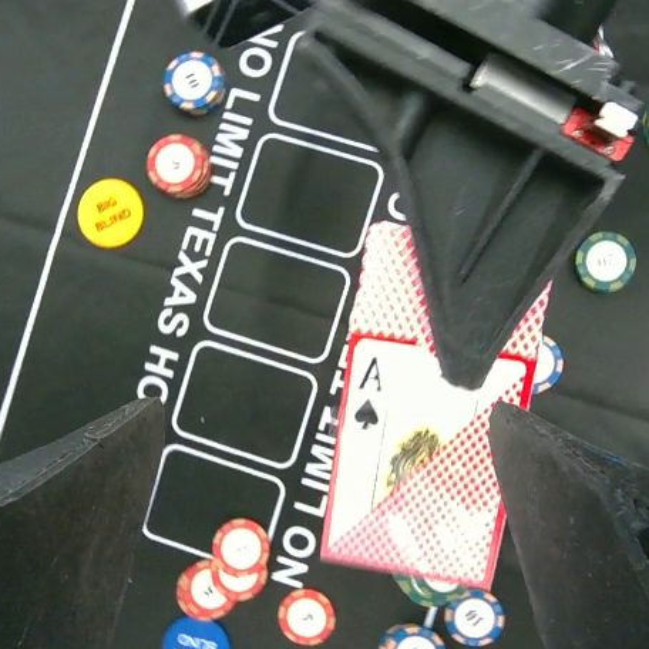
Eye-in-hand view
To slide the blue chip at pixel x=550, y=366 horizontally in the image until it touches the blue disc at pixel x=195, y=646, which way does the blue chip at pixel x=550, y=366 move, right or left?
left
Sweeping the blue chip at pixel x=550, y=366 away from the blue disc means moving it which way in the image, left or right?
right
